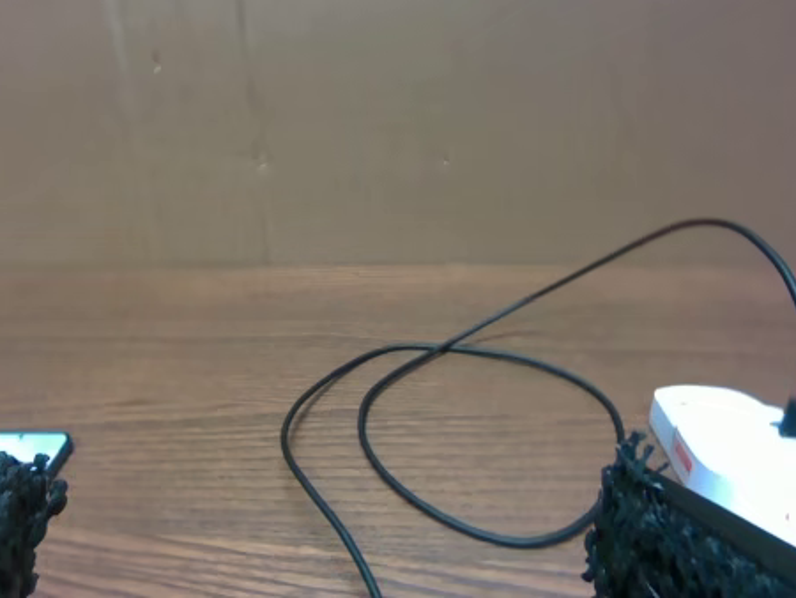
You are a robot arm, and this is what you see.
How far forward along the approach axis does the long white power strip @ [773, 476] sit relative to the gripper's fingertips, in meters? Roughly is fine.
0.13 meters.
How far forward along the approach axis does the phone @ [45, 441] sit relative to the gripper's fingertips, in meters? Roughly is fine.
0.24 meters.
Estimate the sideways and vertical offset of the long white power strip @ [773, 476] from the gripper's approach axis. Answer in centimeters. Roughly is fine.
21 centimeters right / 12 centimeters down.
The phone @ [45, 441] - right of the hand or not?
No.
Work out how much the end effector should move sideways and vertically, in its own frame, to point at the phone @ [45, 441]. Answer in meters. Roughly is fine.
0.19 meters left / 0.19 meters down.
